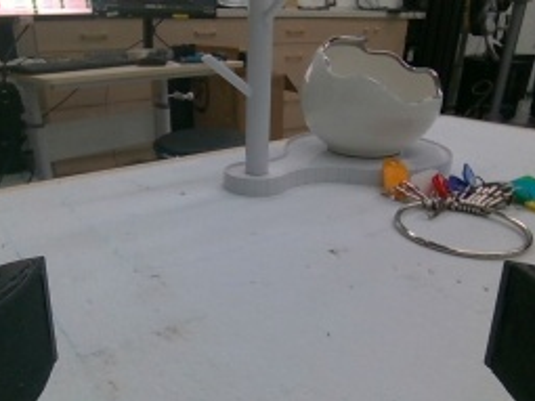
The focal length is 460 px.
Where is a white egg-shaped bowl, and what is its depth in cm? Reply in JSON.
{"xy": [370, 97], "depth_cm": 39.4}
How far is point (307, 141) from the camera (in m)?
0.504
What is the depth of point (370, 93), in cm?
39.2
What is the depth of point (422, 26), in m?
3.324
